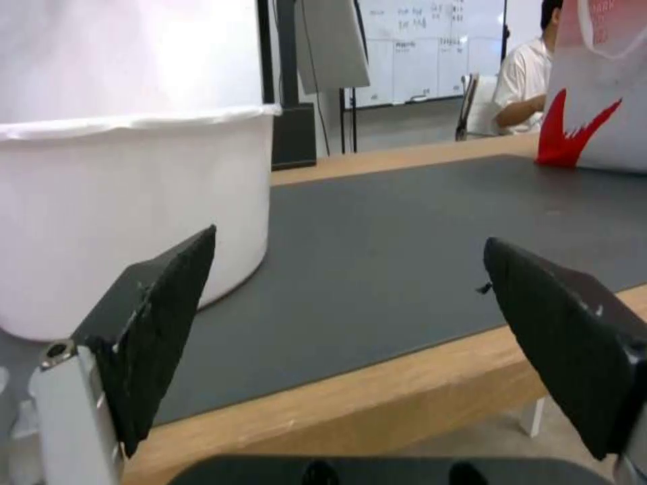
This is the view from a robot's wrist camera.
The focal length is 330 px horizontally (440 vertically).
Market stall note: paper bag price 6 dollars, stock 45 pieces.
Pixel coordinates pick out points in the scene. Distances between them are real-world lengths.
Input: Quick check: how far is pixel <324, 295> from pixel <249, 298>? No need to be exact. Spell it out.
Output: fifty-five millimetres
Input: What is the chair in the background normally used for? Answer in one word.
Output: Sitting
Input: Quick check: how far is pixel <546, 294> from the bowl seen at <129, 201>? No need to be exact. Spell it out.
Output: one hundred ninety-seven millimetres
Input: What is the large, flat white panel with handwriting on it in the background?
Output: It is a whiteboard.
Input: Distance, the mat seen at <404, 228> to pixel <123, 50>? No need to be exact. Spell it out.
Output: six hundred forty-seven millimetres
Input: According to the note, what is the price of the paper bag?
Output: The paper bag's price is 6 dollars.
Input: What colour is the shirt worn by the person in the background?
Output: The person's shirt is white.
